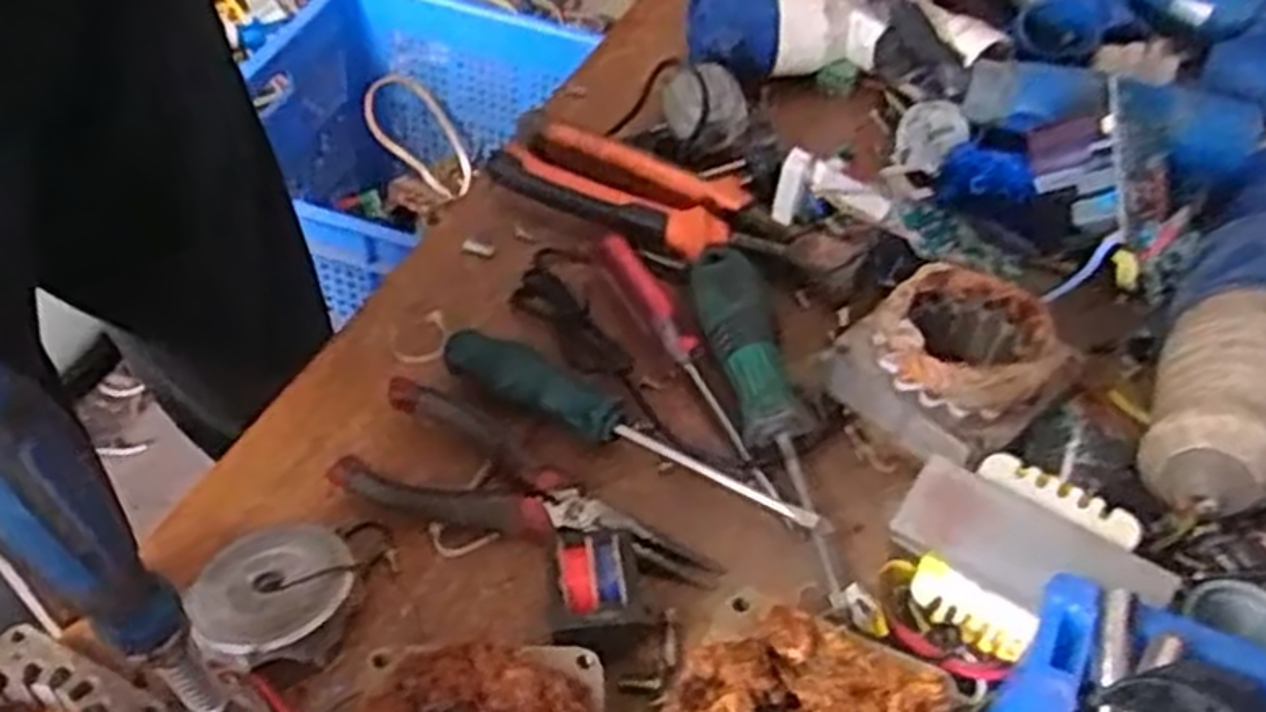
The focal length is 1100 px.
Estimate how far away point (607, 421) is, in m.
0.448
